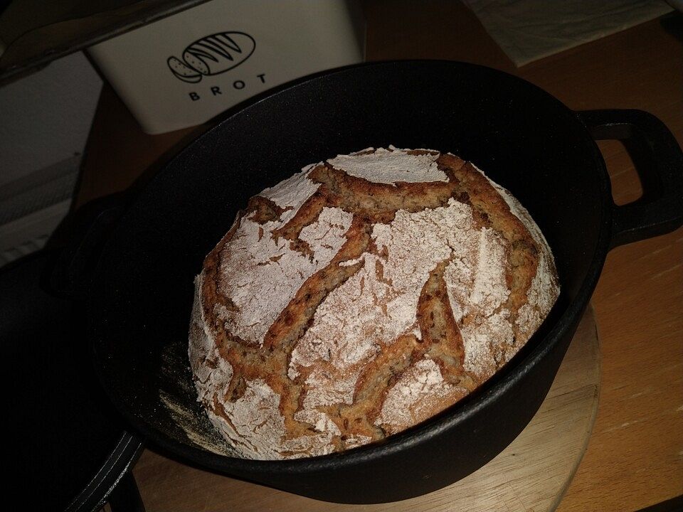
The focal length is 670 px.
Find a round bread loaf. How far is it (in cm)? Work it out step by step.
Pixel: (363, 300)
Edges: (198, 388), (528, 215)
Span in pixels = sqrt((528 - 198)**2 + (388 - 215)**2) = 373 px
Actual span ~ 21.0 cm
Distance = focal length * actual span / span in pixels = 670 * 21.0 / 373 = 37.7 cm
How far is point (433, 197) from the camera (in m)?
0.398
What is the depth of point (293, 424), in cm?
36.5
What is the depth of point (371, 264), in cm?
37.3
